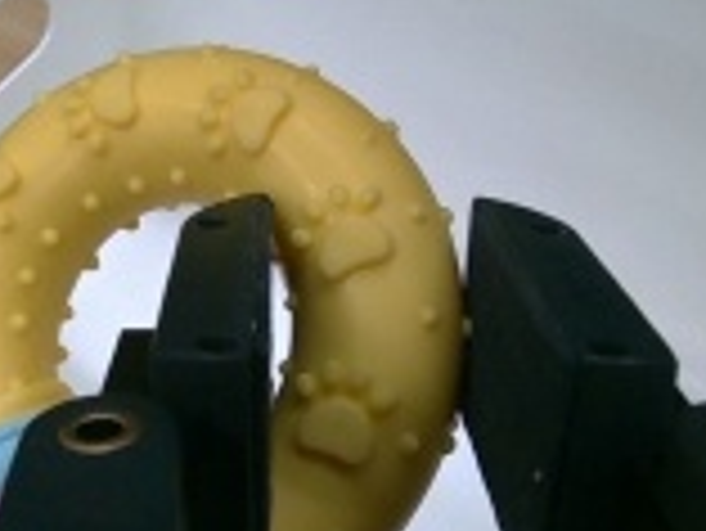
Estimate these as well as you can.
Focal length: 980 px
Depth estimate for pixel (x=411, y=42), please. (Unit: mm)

289 mm

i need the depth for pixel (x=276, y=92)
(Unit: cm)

10.9 cm

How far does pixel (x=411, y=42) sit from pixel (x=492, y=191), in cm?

5.6 cm

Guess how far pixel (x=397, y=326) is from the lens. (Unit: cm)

9.7 cm

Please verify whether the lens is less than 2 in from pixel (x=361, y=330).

nope

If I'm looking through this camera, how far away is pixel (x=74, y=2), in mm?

304 mm

